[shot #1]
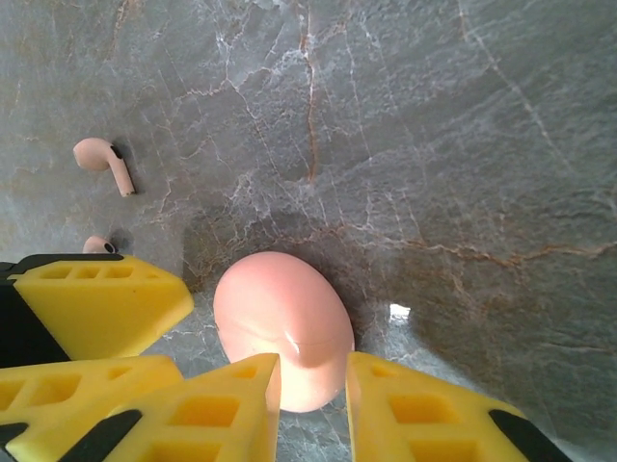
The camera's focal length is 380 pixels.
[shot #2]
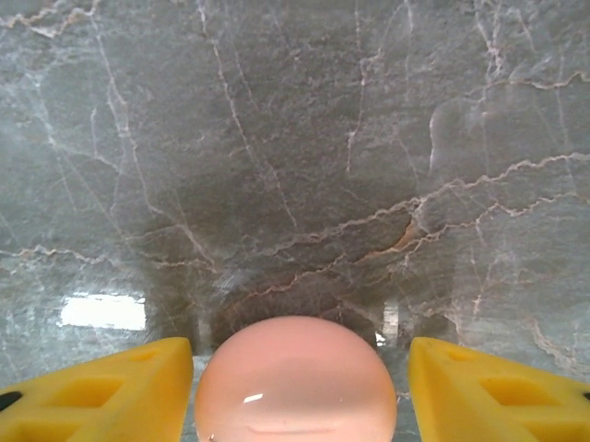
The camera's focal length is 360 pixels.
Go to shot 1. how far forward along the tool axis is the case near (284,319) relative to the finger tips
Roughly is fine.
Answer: 1 centimeter.
